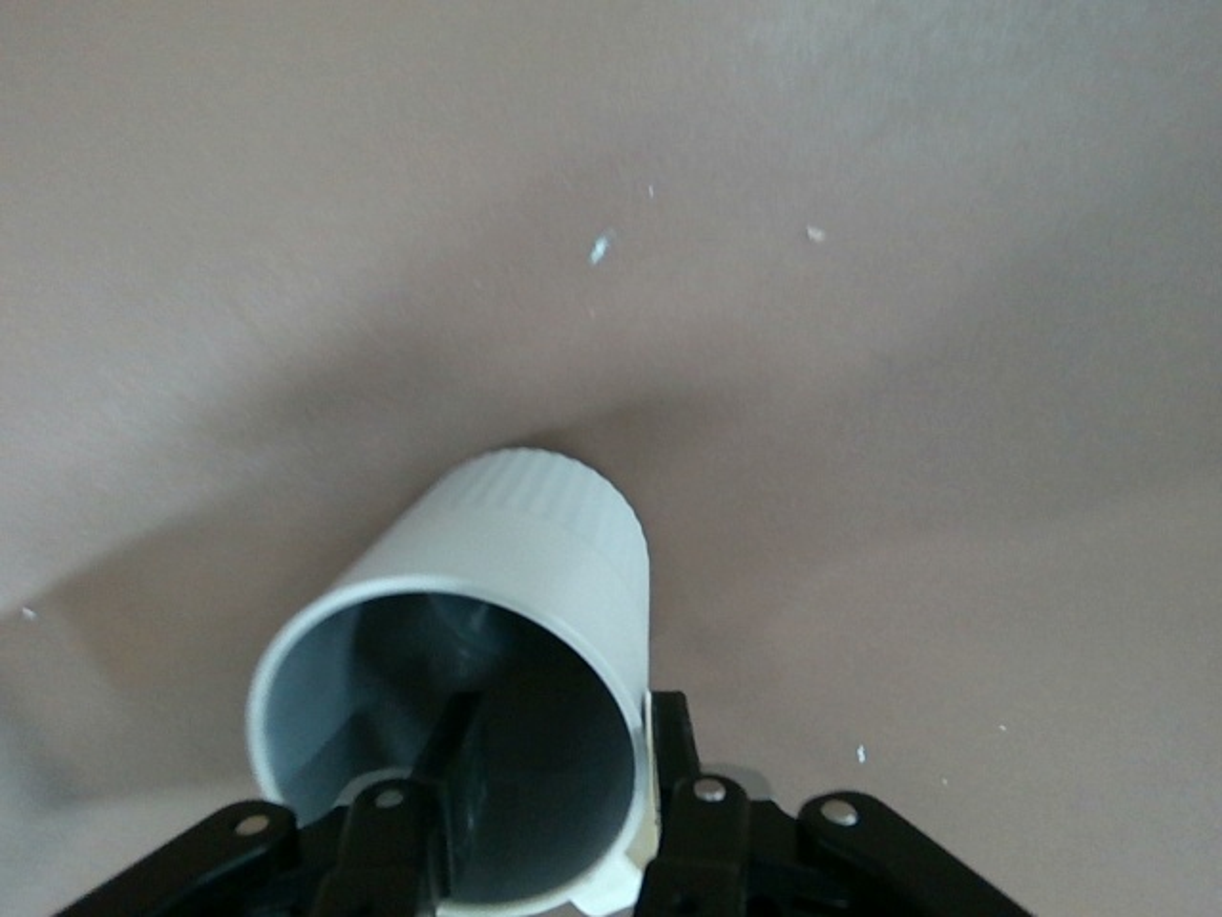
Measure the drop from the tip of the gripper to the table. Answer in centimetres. 7.6 cm
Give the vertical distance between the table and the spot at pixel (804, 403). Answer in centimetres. 0.0 cm
